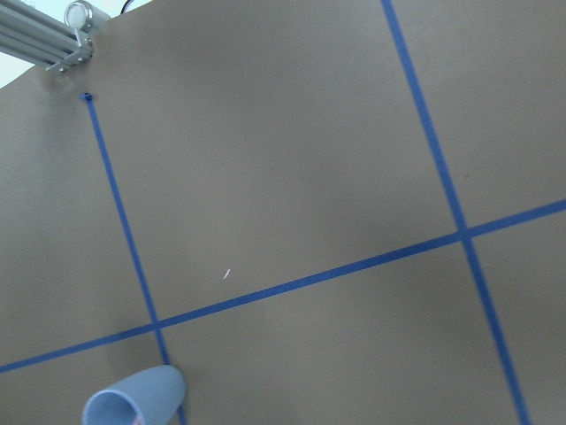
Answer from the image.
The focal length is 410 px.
Q: For my depth test, please say which of the spot at [28, 292] and the spot at [260, 303] is the farther object.
A: The spot at [28, 292]
Q: What's the depth of the spot at [415, 361] in this frame?
A: Approximately 43.3 centimeters
Q: For the spot at [404, 26] and the spot at [177, 306], whose distance to the camera is larger?
A: The spot at [177, 306]
Q: how far is the spot at [504, 73] from the spot at [302, 72] in real life
A: Approximately 21.1 centimeters
